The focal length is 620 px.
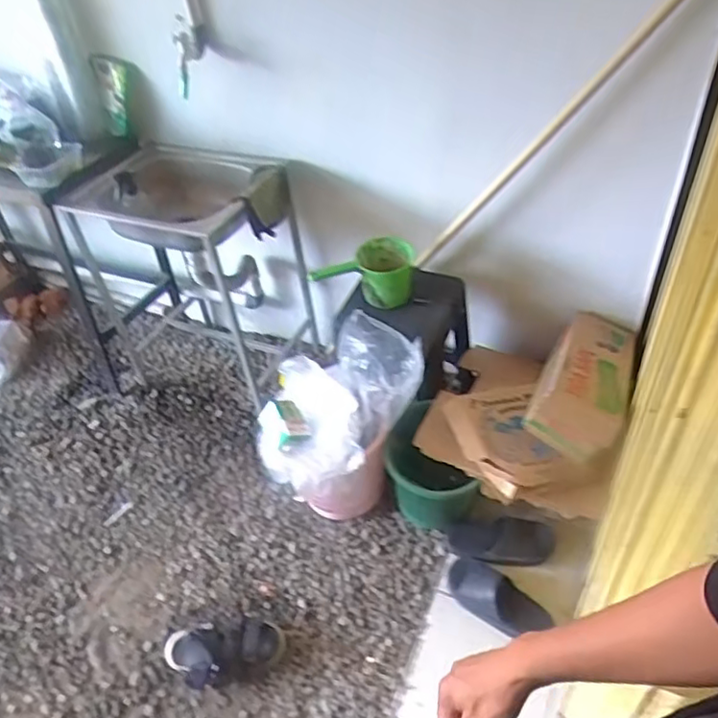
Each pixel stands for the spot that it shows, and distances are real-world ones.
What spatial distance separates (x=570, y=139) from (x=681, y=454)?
3.228 feet

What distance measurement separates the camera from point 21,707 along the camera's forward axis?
53.26 inches

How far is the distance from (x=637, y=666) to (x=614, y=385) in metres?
1.04

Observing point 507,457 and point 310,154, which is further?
point 310,154

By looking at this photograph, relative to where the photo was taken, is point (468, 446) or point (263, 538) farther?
point (263, 538)

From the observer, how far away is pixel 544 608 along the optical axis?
1410 mm

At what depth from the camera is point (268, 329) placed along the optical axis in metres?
2.13

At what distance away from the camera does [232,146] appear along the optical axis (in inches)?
77.65

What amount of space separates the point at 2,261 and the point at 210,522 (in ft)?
4.54

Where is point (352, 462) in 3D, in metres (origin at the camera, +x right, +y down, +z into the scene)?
(-0.014, 0.228, 1.366)

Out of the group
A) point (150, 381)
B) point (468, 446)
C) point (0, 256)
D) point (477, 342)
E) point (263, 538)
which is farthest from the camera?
point (0, 256)

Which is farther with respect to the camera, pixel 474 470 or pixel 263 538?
pixel 263 538

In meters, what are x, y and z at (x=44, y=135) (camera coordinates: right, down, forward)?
(-0.801, -0.569, 1.579)

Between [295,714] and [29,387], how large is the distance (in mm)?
1360

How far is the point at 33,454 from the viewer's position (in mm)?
1818

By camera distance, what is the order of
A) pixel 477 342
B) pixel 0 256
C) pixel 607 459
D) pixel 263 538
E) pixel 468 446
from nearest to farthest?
1. pixel 607 459
2. pixel 468 446
3. pixel 263 538
4. pixel 477 342
5. pixel 0 256

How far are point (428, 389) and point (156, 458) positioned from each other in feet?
2.83

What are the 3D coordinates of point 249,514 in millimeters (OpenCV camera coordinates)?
(-293, 413, 1651)

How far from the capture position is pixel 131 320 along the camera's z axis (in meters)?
2.26

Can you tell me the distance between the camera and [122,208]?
1.62 m

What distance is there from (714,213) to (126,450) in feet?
5.21

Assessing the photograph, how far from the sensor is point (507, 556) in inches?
58.47

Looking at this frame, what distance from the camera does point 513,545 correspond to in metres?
1.49
